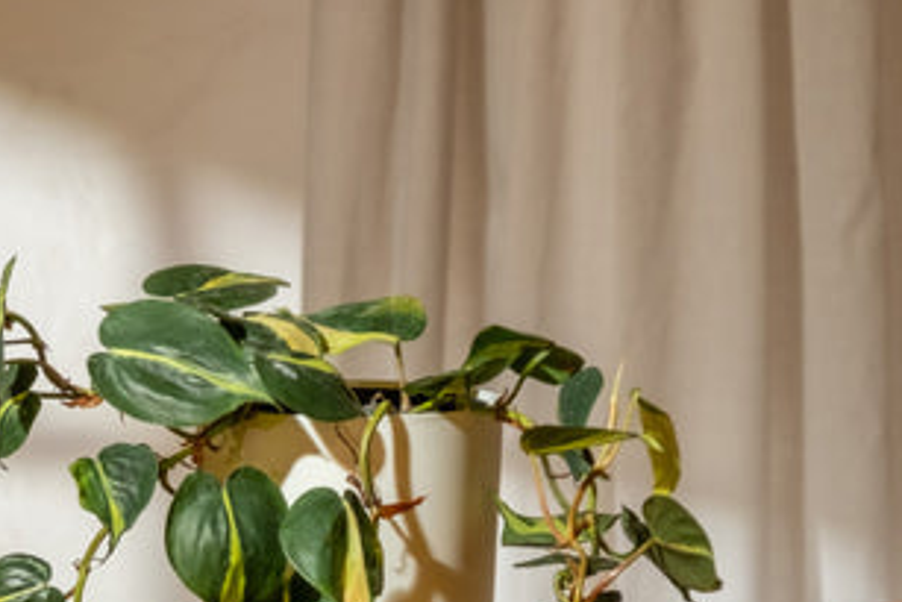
From where the picture was taken, the white planter is about 119 cm away.
From where the picture was taken, the surface at (403, 450) is about 118 cm away.
From where the picture was taken, the green leaf at (171, 365) is about 113 cm away.
From where the picture was taken, the surface at (345, 268) is about 177 cm away.
